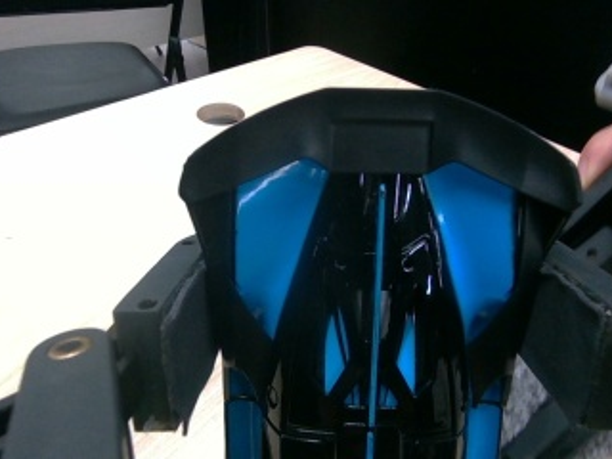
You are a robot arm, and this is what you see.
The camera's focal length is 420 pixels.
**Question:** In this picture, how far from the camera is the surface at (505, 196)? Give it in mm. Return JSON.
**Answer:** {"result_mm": 68}

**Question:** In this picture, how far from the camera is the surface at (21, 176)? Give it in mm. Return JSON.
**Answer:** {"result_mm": 337}

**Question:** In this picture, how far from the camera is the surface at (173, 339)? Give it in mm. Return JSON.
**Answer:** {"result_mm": 69}

